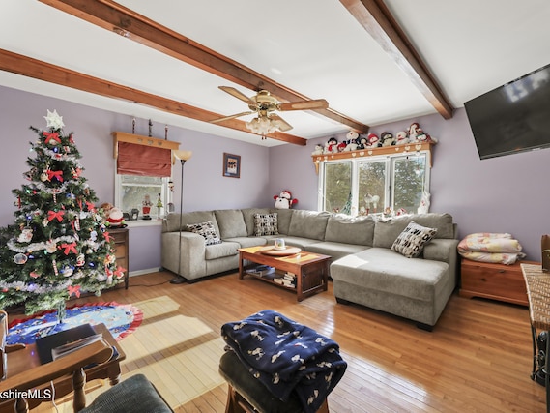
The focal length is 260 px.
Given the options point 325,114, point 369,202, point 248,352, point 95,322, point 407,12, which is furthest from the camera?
point 369,202

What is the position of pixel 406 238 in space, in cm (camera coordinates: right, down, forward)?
(161, 39, 312)

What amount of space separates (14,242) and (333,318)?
271 centimetres

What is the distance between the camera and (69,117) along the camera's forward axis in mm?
3267

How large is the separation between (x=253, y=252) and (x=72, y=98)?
2825mm

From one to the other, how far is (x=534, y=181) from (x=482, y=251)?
3.21 feet

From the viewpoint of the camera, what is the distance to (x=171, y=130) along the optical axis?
419cm

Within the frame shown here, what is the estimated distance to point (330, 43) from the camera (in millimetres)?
1960

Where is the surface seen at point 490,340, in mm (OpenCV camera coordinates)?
(1759, 1094, 2044)

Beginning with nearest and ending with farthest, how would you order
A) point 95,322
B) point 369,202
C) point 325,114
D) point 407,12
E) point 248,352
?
point 248,352 → point 407,12 → point 95,322 → point 325,114 → point 369,202

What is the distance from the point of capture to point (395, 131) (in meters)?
3.89

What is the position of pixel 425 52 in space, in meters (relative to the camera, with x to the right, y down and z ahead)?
(1.21, -1.23, 2.03)

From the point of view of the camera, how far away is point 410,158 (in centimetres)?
381

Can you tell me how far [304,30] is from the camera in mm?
1816

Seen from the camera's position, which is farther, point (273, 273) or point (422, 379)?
point (273, 273)

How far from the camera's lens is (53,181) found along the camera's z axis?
2.19m

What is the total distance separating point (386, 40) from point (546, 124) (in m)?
1.09

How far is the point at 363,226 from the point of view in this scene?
390cm

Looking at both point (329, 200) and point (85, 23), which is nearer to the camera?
point (85, 23)

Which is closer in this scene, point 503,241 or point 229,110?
point 503,241

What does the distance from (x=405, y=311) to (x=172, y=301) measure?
2.43 m

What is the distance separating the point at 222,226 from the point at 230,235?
0.20 m

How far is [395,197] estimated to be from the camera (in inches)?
156
